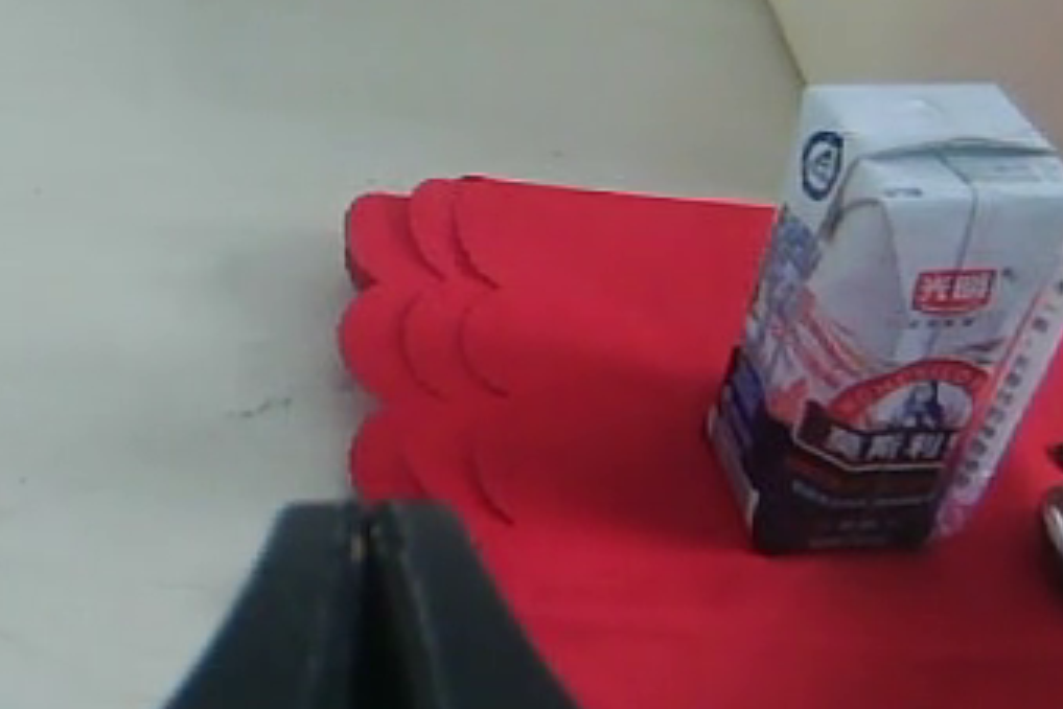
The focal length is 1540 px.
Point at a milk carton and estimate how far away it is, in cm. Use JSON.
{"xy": [929, 218], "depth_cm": 29.1}
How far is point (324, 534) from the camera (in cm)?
10.8
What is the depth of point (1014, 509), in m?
0.37
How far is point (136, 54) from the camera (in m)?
0.52
